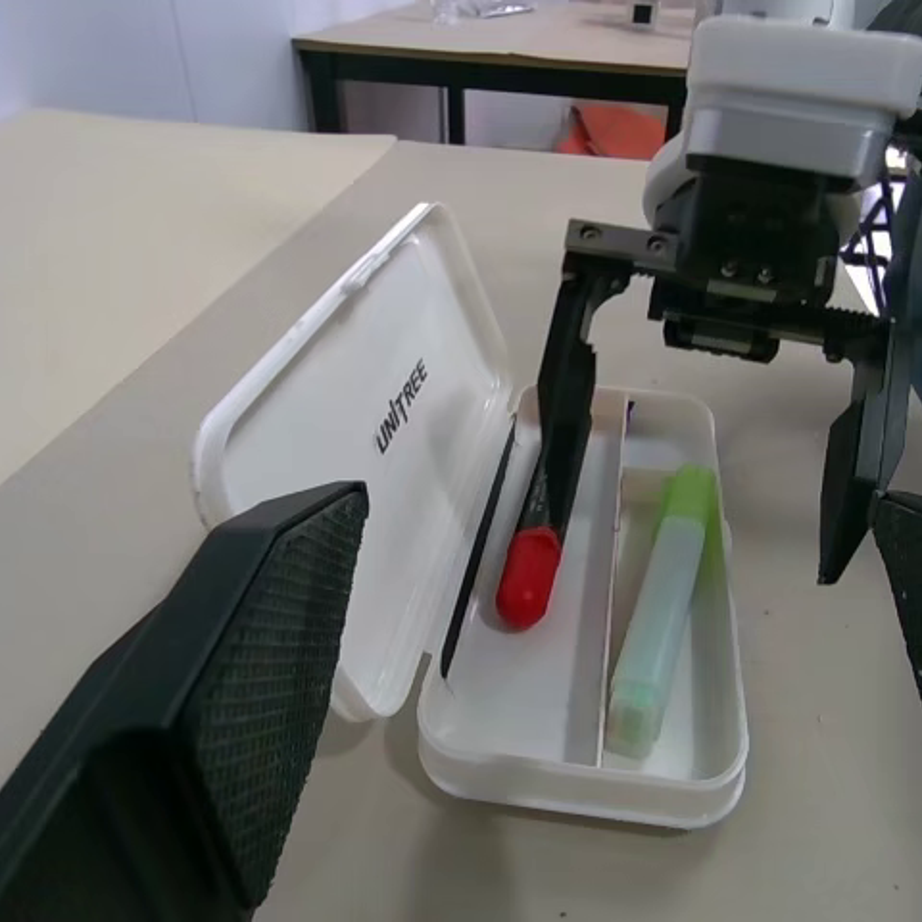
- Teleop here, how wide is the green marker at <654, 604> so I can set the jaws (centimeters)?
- roughly 1.5 cm
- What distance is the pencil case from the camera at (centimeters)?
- Depth: 20.3 cm.
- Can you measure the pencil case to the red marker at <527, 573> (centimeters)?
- I'd say 7.7 cm.
